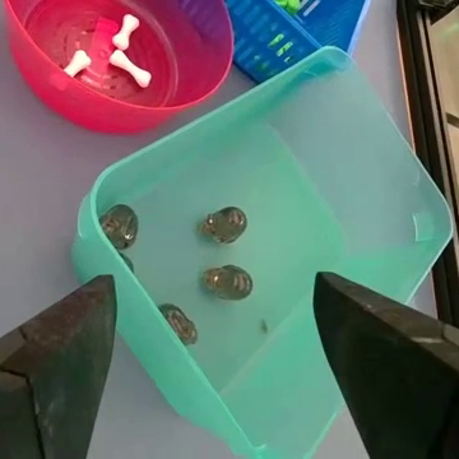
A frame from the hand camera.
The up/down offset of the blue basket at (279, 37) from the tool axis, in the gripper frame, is 76 mm up.
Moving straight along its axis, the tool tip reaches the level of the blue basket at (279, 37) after 171 mm.
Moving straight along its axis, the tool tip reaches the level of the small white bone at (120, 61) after 150 mm.
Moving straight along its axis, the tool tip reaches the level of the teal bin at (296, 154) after 186 mm.
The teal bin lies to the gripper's right.
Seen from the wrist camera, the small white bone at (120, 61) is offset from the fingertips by 41 mm left.
